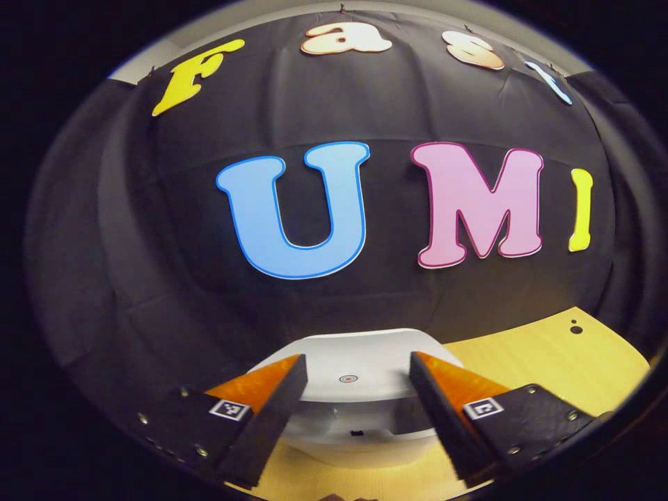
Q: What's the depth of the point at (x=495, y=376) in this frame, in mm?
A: 379
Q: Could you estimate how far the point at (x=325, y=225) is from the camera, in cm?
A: 47.5
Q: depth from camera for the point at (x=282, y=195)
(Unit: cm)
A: 45.8
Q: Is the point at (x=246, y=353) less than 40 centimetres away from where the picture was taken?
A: No.
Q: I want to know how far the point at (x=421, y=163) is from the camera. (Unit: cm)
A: 41.1
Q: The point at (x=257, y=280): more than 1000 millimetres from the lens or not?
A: No.
